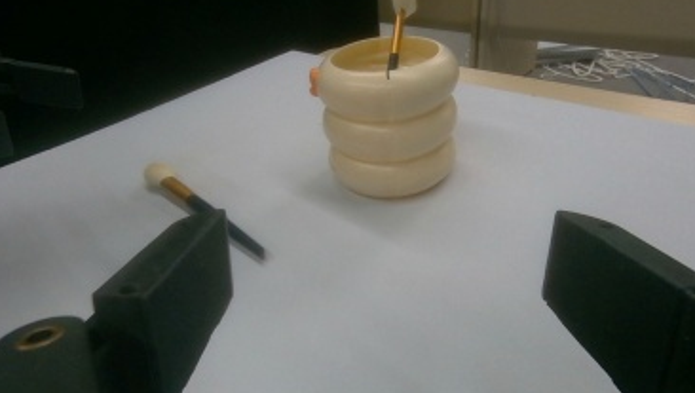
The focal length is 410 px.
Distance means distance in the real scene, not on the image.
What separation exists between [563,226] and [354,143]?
0.705ft

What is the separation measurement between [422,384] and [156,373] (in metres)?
0.162

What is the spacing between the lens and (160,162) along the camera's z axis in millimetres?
386

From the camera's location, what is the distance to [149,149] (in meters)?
0.438

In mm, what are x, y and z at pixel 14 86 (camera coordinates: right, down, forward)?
(-209, -69, 259)

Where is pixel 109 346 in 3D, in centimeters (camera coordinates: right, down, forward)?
(-3.7, 2.3, 6.3)

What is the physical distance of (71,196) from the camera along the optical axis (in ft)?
1.240

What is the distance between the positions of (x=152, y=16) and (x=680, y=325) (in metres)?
0.595

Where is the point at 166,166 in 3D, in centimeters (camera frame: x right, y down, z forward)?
(-16.6, -2.8, 37.9)

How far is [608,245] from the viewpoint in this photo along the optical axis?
0.255 ft

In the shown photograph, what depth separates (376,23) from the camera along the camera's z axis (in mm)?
1379

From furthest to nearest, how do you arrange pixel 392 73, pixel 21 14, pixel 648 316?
pixel 21 14 > pixel 392 73 > pixel 648 316

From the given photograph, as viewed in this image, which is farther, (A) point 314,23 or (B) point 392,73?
(A) point 314,23

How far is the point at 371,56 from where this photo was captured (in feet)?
1.091

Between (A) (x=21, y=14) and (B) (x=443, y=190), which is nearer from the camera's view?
(B) (x=443, y=190)

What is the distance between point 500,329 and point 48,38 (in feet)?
1.736

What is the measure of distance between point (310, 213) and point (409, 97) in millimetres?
114

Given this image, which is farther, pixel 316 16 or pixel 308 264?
pixel 316 16

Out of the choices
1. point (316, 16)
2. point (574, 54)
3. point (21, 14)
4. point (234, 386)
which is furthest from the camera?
point (574, 54)

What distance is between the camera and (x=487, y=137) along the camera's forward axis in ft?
1.238

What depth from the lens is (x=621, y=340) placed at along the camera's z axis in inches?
2.94

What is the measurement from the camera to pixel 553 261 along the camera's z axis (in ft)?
0.304

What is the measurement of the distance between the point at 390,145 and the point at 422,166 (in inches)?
1.32
